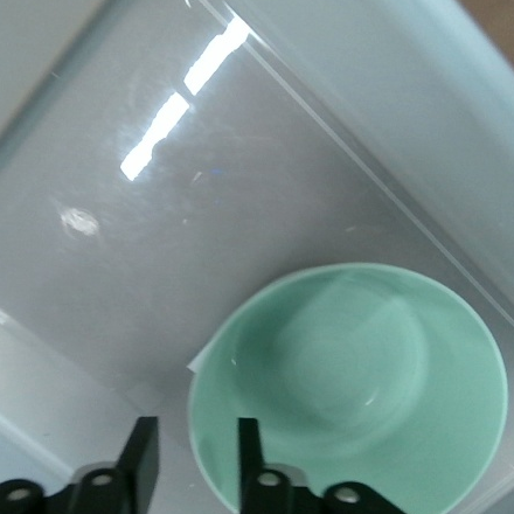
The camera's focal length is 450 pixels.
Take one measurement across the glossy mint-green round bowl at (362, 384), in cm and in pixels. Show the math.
Real size ~ 12.7 cm
Edges: (193, 380), (508, 401)
Size in pixels = sqrt((508 - 193)**2 + (401 - 380)**2) = 316 px
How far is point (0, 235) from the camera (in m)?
0.198
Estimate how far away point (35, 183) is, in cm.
19.2
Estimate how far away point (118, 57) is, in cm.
17.7
